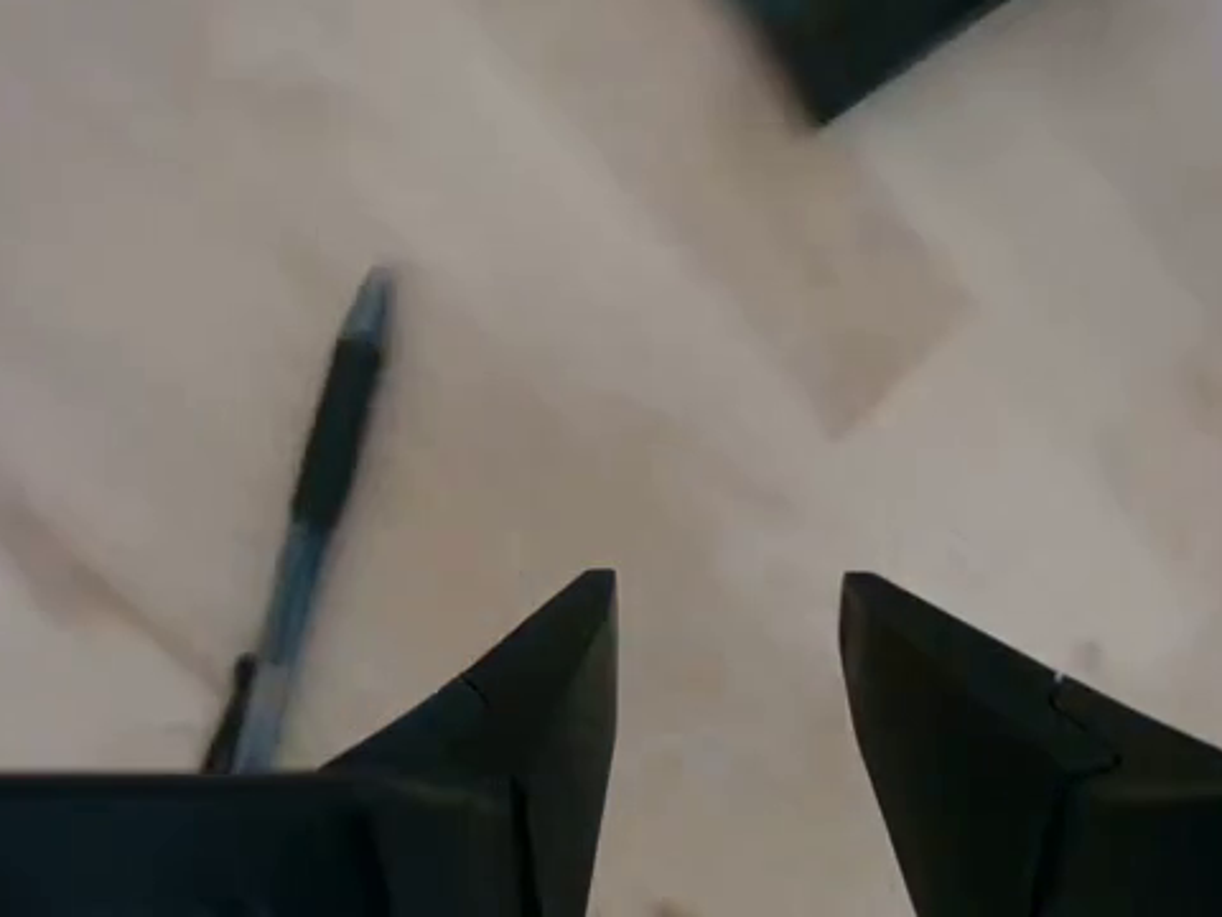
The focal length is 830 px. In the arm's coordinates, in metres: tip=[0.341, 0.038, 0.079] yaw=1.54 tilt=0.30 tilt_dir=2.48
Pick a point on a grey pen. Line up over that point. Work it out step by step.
Grey pen: at (243, 747)
Where the gripper would land: (624, 495)
Gap right in the image ≈ -0.087 m
Gap up in the image ≈ -0.055 m
Image right, in the arm's axes = (cos(yaw), sin(yaw)) = (cos(1.54), sin(1.54)) = (0.031, 1.000)
Image up, in the arm's axes = (-sin(yaw), cos(yaw)) = (-1.000, 0.031)
Move = gap right × image right + gap up × image up = -0.087 × (0.031, 1.000) + (-0.055) × (-1.000, 0.031) = (0.052, -0.089) m
Goal = tip + move = (0.341, 0.038) + (0.052, -0.089) = (0.393, -0.051) m
Distance to move = √(0.052² + (-0.089)²) = 0.103 m
Lined up to begin with (within 0.02 m)? 0.103 ≥ 0.02, so no
